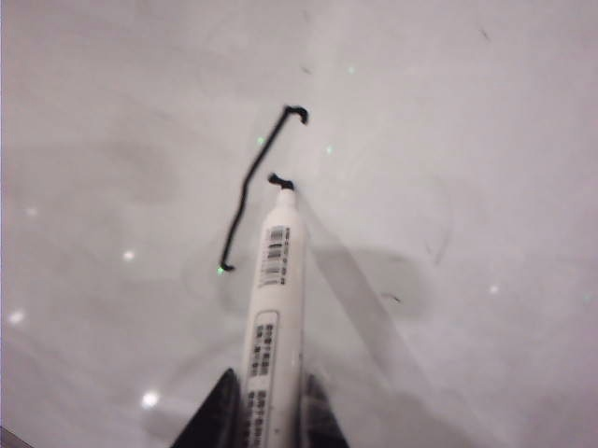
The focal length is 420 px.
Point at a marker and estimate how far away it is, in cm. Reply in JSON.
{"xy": [274, 299], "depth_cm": 11.2}
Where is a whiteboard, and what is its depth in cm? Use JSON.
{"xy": [486, 139], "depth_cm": 13.7}
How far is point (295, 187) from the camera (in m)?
0.162
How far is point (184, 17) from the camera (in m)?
0.158
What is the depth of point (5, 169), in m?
0.210
